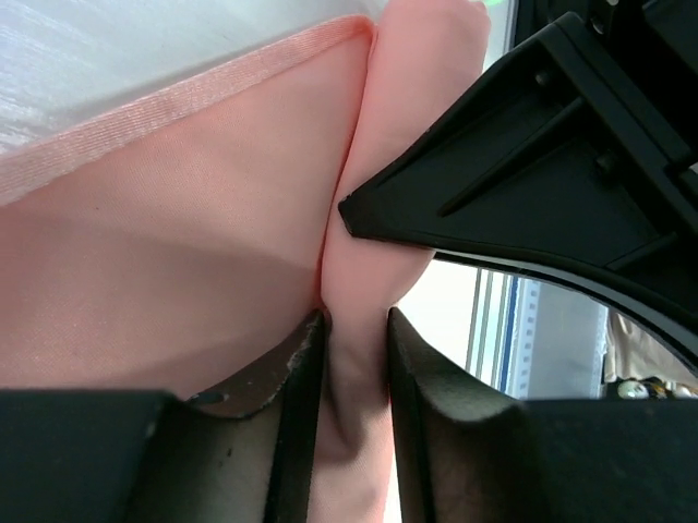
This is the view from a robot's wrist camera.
fingertips to the napkin located at x=354, y=371 = 1.9 centimetres.
